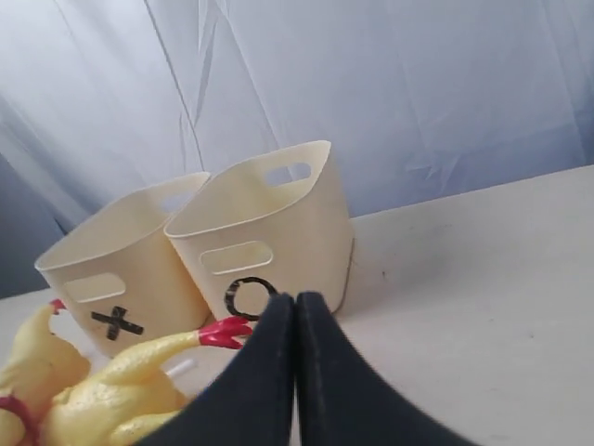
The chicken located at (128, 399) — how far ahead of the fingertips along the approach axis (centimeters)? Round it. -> 20
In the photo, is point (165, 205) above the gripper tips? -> yes
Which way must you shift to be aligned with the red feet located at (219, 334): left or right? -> left
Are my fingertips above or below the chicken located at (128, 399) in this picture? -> above
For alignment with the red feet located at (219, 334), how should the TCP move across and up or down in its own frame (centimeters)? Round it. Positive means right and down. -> (-6, 16)
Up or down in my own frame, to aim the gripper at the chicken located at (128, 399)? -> down
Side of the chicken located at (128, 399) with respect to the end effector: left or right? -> left
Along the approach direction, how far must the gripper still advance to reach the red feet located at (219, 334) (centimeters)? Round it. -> 22
